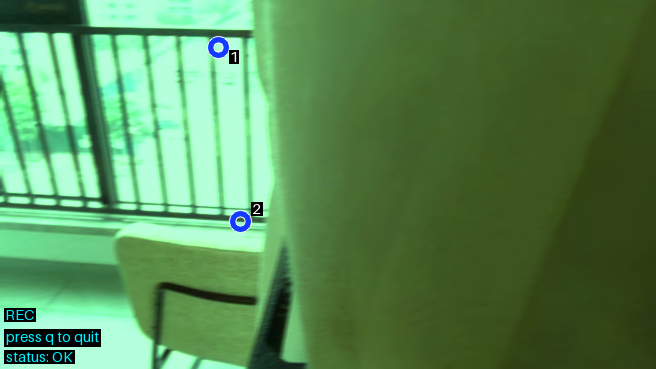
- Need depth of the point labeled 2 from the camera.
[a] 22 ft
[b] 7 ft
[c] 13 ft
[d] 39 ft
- b
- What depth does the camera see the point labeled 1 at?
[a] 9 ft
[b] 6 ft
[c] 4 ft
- b
